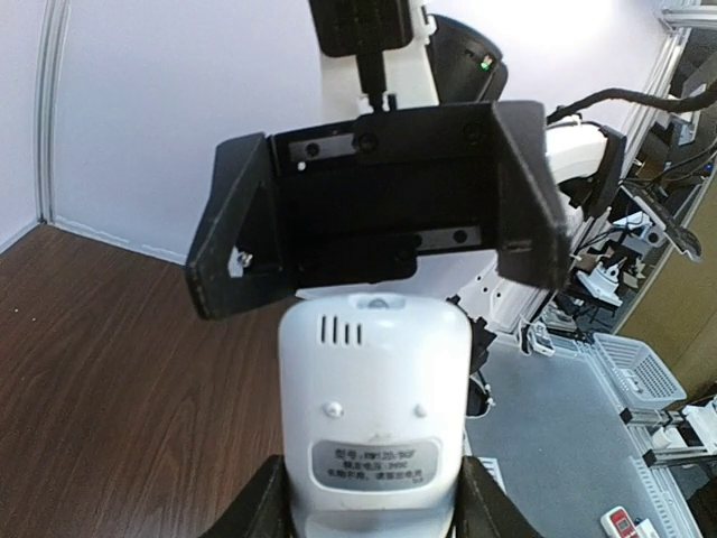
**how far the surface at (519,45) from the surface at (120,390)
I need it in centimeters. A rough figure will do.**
I get 72 centimeters.

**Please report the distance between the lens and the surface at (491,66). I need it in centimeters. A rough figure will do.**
About 19 centimeters.

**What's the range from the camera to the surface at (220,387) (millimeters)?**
About 422 millimeters from the camera.

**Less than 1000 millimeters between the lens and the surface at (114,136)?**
yes

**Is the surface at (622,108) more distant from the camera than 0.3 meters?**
yes

